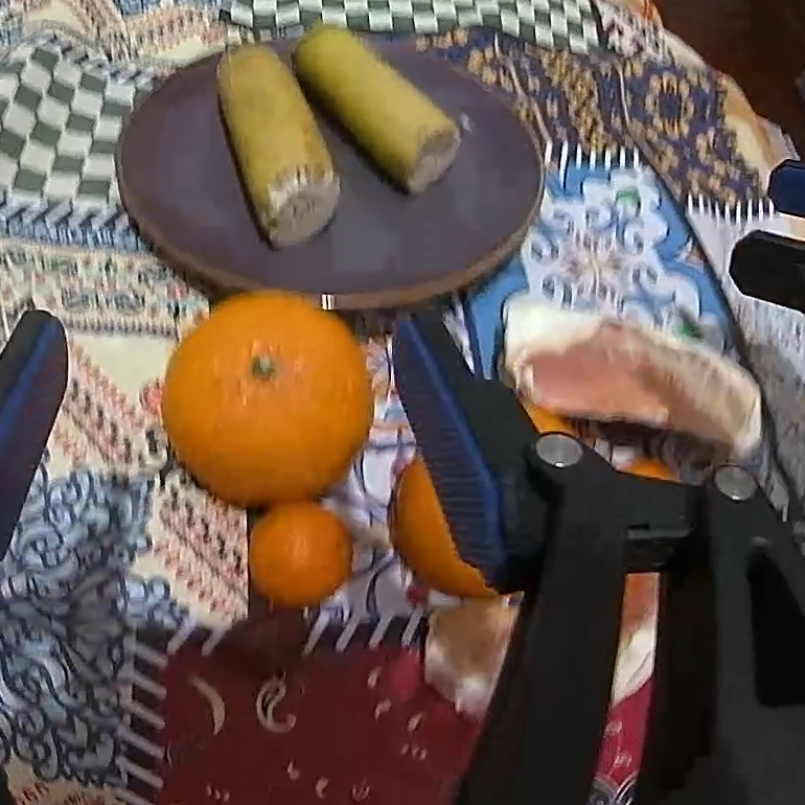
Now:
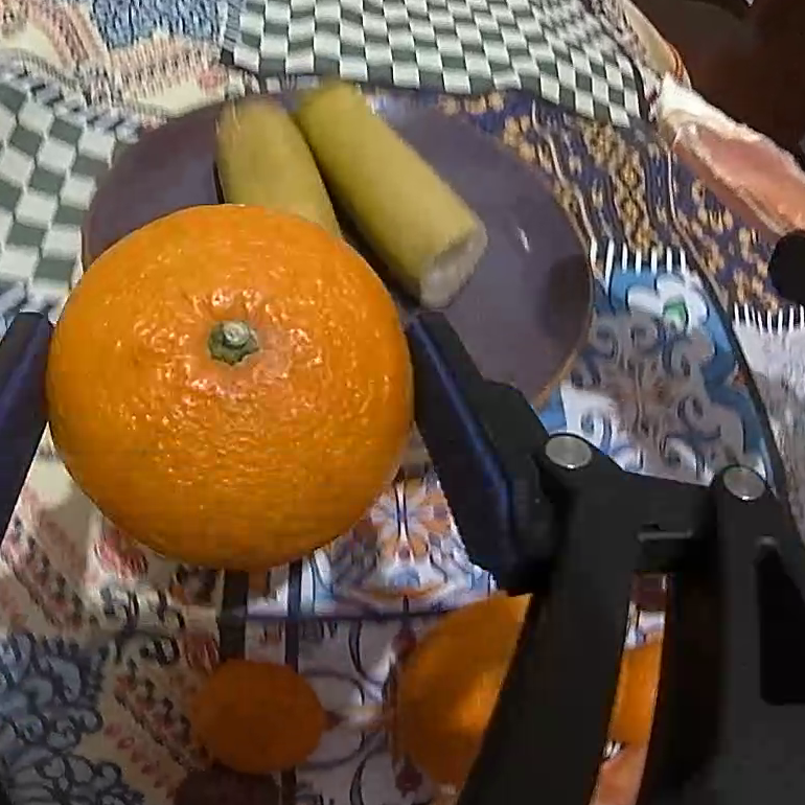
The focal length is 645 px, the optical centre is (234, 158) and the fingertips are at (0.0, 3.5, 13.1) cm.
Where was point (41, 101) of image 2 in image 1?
[70, 60]
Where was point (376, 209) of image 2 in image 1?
[357, 123]
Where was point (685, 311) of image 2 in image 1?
[637, 199]
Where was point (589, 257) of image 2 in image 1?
[543, 157]
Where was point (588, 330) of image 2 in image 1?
[543, 213]
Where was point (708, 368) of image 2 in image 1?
[661, 245]
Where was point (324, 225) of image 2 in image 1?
[314, 141]
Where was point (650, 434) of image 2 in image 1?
[608, 296]
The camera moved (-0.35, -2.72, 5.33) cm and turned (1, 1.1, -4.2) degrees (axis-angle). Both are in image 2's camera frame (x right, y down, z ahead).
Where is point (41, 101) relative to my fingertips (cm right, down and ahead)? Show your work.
Same point in image 1: (70, 60)
Lens distortion: too large to triangulate
Depth by eye ≈ 27.7 cm
Right of the camera ≈ -8.6 cm
Down from the camera ≈ -2.5 cm
From the fingertips = (right, down, depth) − fingertips = (-8.6, -2.5, 27.7) − (0.0, 3.5, 13.1) = (-8.6, -6.0, 14.6) cm
Between the fingers? no
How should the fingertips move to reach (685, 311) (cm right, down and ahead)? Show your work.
Same point in image 1: (637, 199)
Lens distortion: too large to triangulate
Depth by eye ≈ 22.4 cm
Right of the camera ≈ 19.6 cm
Down from the camera ≈ 6.6 cm
From the fingertips = (right, down, depth) − fingertips = (19.6, 6.6, 22.4) − (0.0, 3.5, 13.1) = (19.6, 3.1, 9.3) cm
Between the fingers? no
